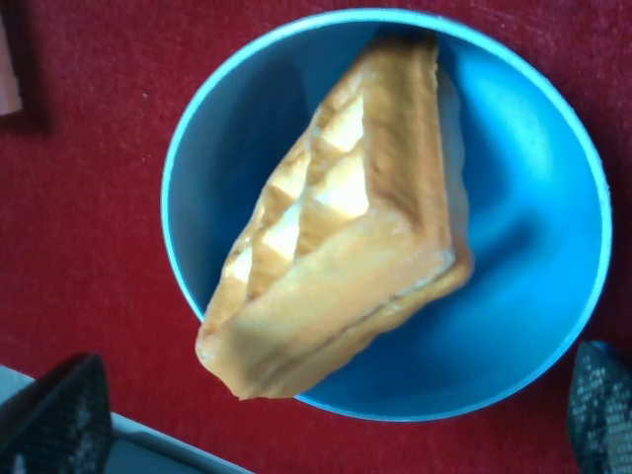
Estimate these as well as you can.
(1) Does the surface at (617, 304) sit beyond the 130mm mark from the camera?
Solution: Yep
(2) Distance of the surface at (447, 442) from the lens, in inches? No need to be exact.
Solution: 10in.
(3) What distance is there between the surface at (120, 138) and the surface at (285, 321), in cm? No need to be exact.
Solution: That's roughly 12cm.
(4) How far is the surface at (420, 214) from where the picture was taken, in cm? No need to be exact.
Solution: 12cm.
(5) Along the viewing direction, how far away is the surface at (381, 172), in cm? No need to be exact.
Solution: Approximately 12cm.
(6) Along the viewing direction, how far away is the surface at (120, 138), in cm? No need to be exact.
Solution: 22cm, roughly.
